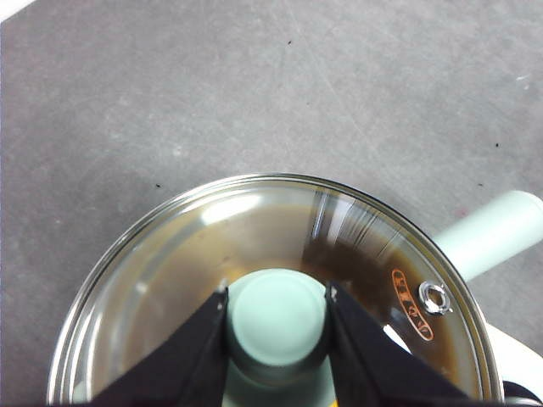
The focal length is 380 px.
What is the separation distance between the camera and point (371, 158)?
1.202 feet

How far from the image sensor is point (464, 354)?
0.471 ft

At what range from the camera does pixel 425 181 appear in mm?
356

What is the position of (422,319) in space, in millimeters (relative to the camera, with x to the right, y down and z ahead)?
(57, 45, 151)

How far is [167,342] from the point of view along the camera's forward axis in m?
0.09

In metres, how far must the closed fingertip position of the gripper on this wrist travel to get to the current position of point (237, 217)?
0.06

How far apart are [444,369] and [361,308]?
2.73 inches

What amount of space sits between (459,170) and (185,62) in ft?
0.98

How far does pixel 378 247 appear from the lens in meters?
0.17

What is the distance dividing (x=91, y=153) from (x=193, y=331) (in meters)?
0.32

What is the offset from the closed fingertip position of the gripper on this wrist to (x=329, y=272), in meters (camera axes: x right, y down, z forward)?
(0.022, 0.001, 0.050)

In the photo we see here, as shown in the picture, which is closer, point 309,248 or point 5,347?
point 309,248

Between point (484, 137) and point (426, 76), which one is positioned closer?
point (484, 137)

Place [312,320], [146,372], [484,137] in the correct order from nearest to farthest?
1. [146,372]
2. [312,320]
3. [484,137]

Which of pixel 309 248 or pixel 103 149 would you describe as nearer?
pixel 309 248

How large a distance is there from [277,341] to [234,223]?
0.08 meters

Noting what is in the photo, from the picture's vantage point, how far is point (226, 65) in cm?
41.6

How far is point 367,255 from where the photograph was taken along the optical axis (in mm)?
166

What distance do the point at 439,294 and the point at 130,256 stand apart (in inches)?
4.87

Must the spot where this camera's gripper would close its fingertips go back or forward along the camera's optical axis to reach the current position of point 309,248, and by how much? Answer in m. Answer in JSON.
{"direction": "forward", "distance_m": 0.053}

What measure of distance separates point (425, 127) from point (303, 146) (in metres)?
0.12

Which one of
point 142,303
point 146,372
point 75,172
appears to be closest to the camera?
point 146,372

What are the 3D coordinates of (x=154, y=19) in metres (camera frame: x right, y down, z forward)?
(-0.142, -0.213, 0.446)

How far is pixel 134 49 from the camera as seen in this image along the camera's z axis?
422mm

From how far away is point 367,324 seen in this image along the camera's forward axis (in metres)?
0.09

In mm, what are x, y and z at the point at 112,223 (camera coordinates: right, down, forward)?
(-140, 17, 327)

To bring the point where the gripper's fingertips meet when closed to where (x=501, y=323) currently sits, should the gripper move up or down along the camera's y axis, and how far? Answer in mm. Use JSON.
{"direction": "down", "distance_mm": 63}
